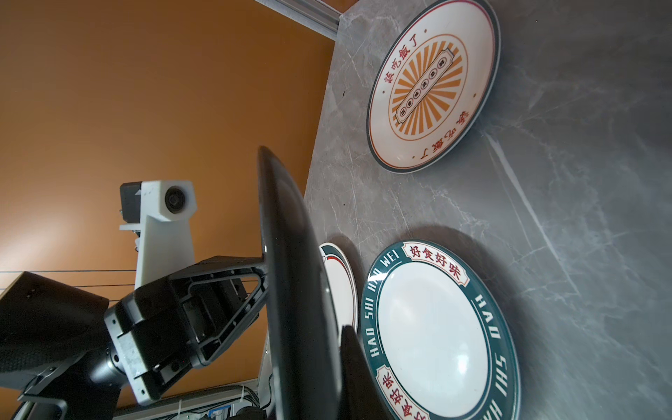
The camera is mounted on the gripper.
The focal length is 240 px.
Question: Which one is farther, camera-wise: the point at (565, 107) or the point at (265, 62)?
Answer: Of the point at (565, 107) and the point at (265, 62), the more remote from the camera is the point at (265, 62).

Question: Which one is farther, camera-wise: the point at (428, 327) or the point at (370, 379)?
Answer: Of the point at (428, 327) and the point at (370, 379), the more remote from the camera is the point at (428, 327).

Question: Which one is farther, camera-wise: the point at (389, 60) or the point at (95, 388)?
Answer: Of the point at (389, 60) and the point at (95, 388), the more remote from the camera is the point at (389, 60).

Question: Work out how far the point at (565, 107) is from the point at (253, 62).
Answer: The vector from the point at (565, 107) to the point at (253, 62) has a length of 53.8 cm.

Question: Straight-line distance, the point at (370, 379) to the point at (265, 62)?
Answer: The vector from the point at (370, 379) to the point at (265, 62) has a length of 59.9 cm.

